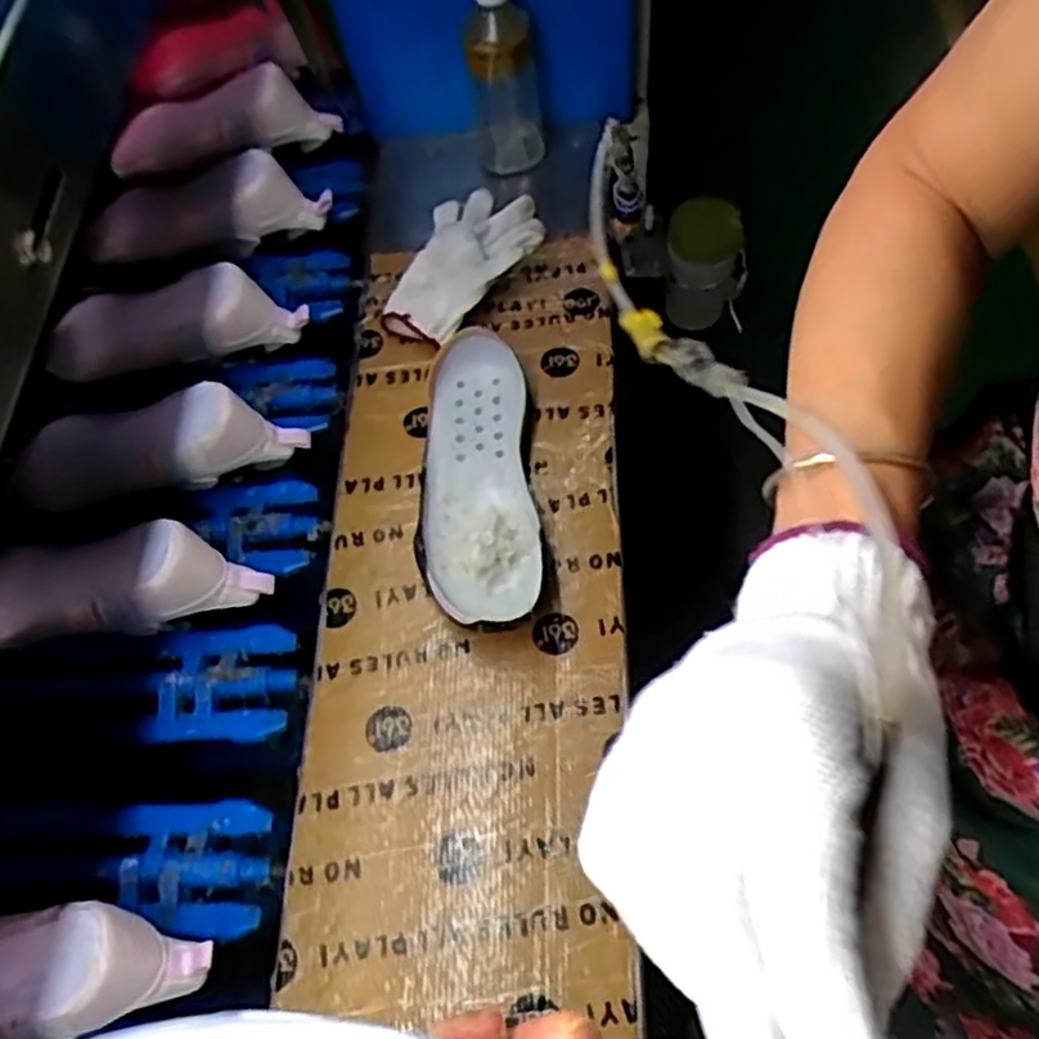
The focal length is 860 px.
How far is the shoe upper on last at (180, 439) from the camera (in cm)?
71.4
